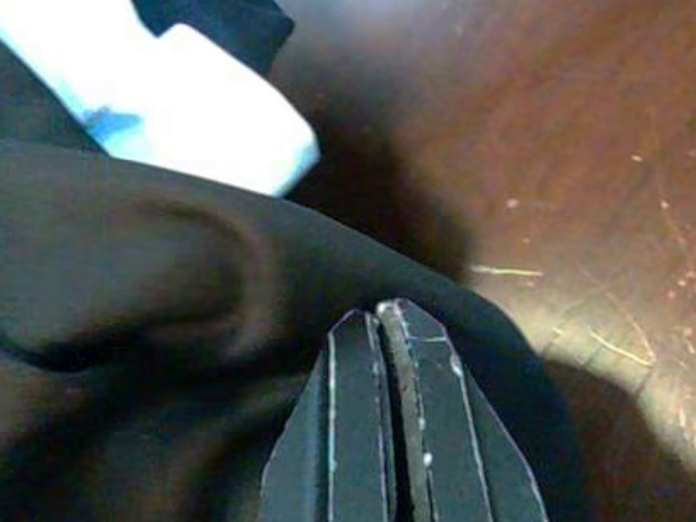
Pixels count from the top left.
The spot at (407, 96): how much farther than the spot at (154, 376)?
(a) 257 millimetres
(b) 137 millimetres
(b) 137 millimetres

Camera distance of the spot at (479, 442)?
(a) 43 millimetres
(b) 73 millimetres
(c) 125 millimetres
(b) 73 millimetres

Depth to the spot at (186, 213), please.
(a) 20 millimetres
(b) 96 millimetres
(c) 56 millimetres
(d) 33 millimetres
(b) 96 millimetres

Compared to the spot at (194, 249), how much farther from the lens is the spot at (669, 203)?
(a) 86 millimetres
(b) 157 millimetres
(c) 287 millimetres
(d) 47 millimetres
(a) 86 millimetres

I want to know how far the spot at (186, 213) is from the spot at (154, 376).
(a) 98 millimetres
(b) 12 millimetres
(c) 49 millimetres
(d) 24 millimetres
(d) 24 millimetres

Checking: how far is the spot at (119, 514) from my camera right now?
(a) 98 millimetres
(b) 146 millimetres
(a) 98 millimetres

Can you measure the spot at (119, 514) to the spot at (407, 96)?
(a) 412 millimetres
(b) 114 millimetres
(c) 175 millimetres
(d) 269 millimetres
(c) 175 millimetres

